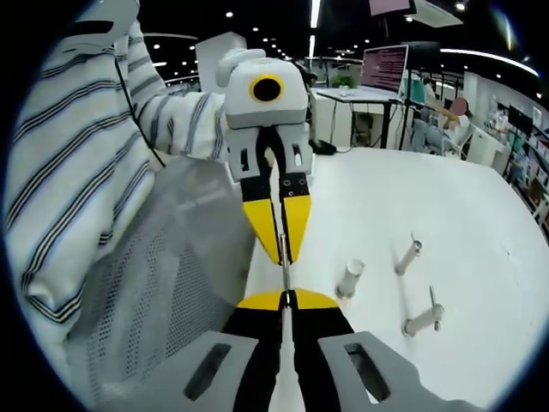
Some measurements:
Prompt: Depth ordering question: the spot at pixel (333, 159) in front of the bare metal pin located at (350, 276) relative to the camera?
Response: No

